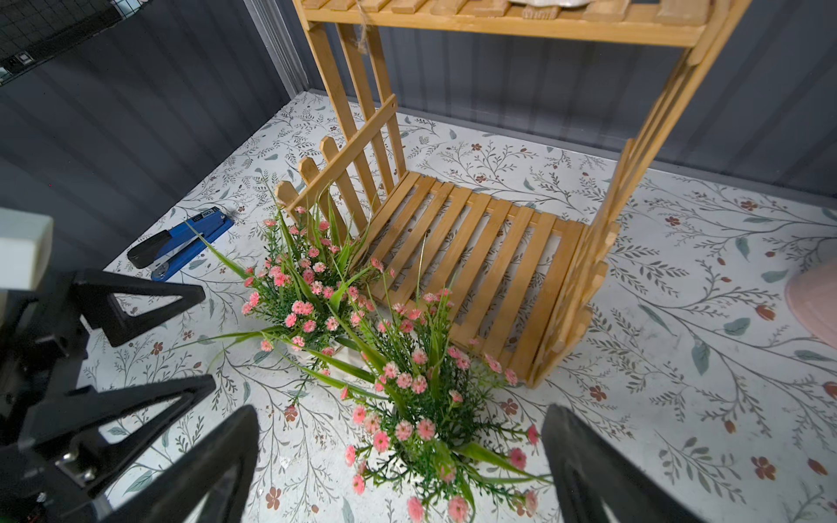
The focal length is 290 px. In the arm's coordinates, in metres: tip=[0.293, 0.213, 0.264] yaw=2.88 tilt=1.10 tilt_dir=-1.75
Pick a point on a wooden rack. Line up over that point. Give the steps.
Wooden rack: pixel (690, 24)
Where the gripper would land: (435, 452)
Offset right in the picture ≈ 0.142 m
Offset up in the picture ≈ 0.156 m
Picture right, in the arm's axes = (cos(yaw), sin(yaw)) = (cos(2.88), sin(2.88)) = (-0.966, 0.259)
Picture up, in the arm's axes = (-sin(yaw), cos(yaw)) = (-0.259, -0.966)
Move = offset right × picture right + offset up × picture up = 0.142 × (-0.966, 0.259) + 0.156 × (-0.259, -0.966) = (-0.178, -0.114) m
Target = tip + move = (0.293, 0.213) + (-0.178, -0.114) = (0.115, 0.099) m
Distance to move = √((-0.178)² + (-0.114)²) = 0.211 m
Lined up before the move (within 0.02 m)? 0.211 ≥ 0.02, so no
